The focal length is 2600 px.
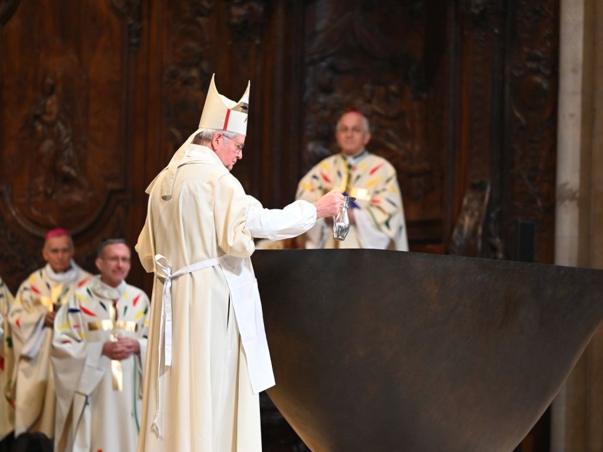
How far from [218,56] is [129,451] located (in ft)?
12.8

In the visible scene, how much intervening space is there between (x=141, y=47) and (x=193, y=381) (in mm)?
8854

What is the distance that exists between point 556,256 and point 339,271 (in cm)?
729

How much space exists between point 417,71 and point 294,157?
1.10 meters

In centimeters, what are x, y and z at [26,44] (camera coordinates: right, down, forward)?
(-211, -140, 2003)

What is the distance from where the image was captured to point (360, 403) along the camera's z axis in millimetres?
10223

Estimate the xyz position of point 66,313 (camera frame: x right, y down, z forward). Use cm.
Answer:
(-151, 56, 1678)

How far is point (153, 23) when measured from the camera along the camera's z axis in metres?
19.4

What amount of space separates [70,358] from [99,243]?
9.92ft

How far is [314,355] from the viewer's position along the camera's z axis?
33.6ft

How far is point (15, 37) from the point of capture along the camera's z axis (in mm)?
20074

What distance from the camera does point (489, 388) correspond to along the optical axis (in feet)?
34.0

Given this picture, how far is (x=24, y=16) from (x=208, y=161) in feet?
29.9

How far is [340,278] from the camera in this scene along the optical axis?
996cm

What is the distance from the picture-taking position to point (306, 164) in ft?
62.5

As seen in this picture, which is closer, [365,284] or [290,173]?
[365,284]

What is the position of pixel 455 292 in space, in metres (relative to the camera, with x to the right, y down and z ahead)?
(0.59, 0.26, 10.03)

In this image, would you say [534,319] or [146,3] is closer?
[534,319]

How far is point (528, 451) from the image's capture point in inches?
677

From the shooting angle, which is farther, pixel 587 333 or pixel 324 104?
pixel 324 104

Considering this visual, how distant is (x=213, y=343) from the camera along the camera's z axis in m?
10.9
